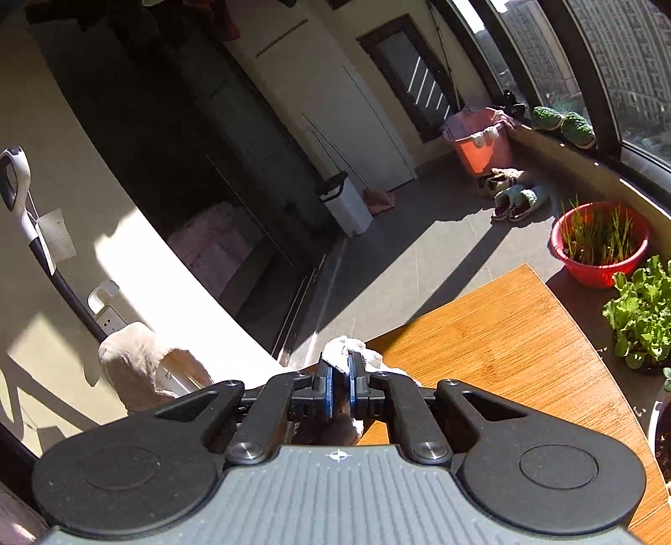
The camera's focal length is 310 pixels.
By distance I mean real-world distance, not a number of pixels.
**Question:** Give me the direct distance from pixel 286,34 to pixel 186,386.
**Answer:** 2.38 meters

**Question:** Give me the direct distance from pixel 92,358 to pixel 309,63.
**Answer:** 2.26 meters

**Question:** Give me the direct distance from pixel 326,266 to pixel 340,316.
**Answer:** 0.54 meters

